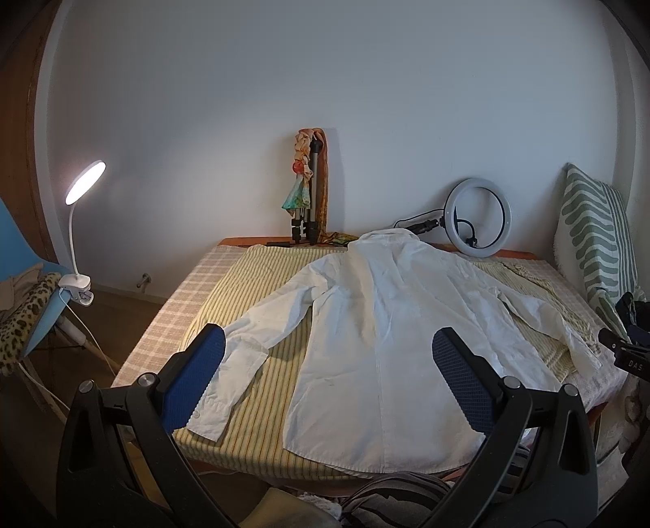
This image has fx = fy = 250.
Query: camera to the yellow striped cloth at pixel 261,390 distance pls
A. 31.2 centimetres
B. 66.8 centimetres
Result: A.
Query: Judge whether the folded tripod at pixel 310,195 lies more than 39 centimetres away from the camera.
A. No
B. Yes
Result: B.
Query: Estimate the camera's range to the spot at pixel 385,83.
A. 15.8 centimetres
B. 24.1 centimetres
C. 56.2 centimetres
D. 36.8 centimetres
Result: C.
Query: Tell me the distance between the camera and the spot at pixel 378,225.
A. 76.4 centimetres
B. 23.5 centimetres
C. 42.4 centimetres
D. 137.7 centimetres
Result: A.
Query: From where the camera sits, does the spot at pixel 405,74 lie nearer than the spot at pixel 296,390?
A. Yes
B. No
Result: B.
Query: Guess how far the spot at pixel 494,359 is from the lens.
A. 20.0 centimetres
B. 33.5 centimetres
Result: B.
